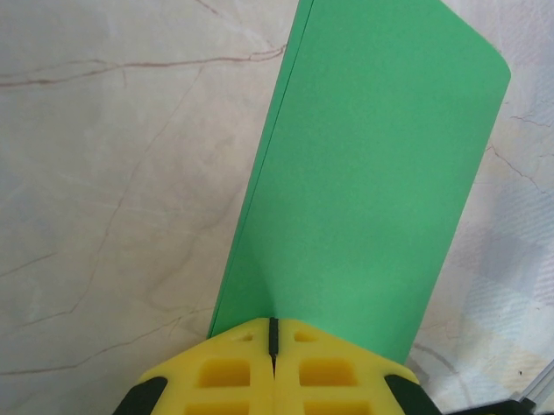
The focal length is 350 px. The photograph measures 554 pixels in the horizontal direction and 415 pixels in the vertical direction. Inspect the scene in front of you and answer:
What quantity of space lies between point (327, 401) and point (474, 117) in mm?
112

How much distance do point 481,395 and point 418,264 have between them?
0.651ft

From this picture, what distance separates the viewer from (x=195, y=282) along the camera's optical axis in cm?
7.5

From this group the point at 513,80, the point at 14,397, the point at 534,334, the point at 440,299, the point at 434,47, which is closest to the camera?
the point at 14,397

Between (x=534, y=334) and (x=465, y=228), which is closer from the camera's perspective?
(x=465, y=228)

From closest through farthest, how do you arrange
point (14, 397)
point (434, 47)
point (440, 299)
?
1. point (14, 397)
2. point (434, 47)
3. point (440, 299)

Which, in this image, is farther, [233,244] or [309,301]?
[309,301]

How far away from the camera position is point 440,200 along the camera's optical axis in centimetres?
12.7

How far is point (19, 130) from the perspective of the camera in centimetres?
4.9

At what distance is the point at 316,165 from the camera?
0.277 ft

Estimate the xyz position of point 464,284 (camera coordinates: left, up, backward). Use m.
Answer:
(-0.092, -0.038, -0.169)

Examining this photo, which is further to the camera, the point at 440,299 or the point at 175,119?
the point at 440,299

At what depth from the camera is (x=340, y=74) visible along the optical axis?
0.265ft

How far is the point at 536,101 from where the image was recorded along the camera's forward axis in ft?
0.505

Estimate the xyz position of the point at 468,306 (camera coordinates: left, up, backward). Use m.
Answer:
(-0.101, -0.053, -0.182)

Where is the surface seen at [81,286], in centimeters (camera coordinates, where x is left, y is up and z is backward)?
(3.5, -1.4, -6.1)

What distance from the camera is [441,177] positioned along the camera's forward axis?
0.122m

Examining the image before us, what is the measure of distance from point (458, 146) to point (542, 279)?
206 mm

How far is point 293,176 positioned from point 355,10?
4.0cm

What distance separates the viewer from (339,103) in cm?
8.3

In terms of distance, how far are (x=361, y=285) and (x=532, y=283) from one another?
205mm

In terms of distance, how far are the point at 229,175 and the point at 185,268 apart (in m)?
0.022

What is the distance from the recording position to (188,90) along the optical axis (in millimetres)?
62
